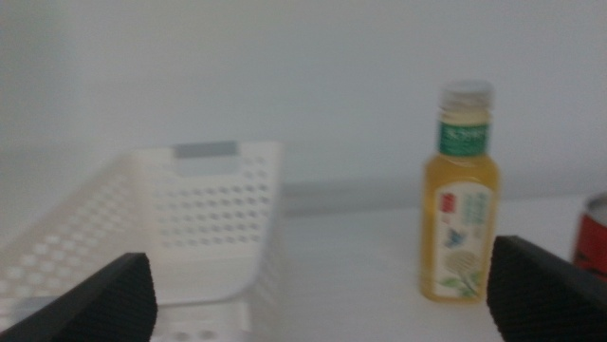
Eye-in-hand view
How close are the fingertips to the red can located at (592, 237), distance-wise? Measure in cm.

around 21.4 cm

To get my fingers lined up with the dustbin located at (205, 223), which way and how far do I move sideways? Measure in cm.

left: 11.7 cm

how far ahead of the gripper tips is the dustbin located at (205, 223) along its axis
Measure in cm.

around 34.3 cm

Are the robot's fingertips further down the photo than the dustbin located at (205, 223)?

yes

